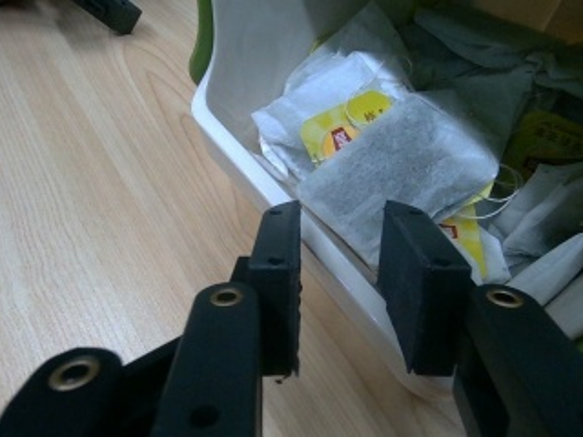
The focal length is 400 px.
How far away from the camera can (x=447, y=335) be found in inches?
2.90

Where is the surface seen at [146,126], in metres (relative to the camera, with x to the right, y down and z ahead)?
(-0.082, -0.052, 0.226)

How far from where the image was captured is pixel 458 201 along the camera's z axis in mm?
122

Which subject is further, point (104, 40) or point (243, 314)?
point (104, 40)

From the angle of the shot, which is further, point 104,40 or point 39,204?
point 104,40

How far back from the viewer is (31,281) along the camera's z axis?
0.17 m

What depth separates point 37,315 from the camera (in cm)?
16.4

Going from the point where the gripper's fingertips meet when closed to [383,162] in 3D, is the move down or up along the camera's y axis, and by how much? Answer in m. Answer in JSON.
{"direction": "up", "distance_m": 0.024}

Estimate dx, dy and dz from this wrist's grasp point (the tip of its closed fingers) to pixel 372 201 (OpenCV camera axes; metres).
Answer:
(0.012, -0.012, 0.005)

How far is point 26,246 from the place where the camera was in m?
0.18

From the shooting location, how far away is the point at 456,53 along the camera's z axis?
15.8 cm

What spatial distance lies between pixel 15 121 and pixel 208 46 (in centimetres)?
15.8

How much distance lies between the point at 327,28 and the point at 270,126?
4.8cm

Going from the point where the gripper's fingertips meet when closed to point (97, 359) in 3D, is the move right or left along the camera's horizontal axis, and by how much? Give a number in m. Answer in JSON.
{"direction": "left", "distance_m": 0.040}

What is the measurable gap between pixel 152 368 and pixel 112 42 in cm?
27.7

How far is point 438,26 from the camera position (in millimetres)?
162

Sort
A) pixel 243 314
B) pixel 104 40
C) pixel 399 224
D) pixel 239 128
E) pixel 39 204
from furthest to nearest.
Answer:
pixel 104 40, pixel 39 204, pixel 239 128, pixel 399 224, pixel 243 314

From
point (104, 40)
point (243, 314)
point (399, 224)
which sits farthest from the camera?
point (104, 40)

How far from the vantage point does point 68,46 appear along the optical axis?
0.27 meters

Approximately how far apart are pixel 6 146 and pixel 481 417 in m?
0.25

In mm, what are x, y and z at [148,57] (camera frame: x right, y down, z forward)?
(-95, -107, 265)

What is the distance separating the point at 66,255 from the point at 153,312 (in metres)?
0.05

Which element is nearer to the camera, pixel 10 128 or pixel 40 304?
pixel 40 304

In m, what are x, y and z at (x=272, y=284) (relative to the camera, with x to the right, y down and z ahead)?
(-0.003, 0.012, 0.073)

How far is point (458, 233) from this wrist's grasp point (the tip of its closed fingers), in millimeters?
40

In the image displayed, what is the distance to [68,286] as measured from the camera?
0.17 metres
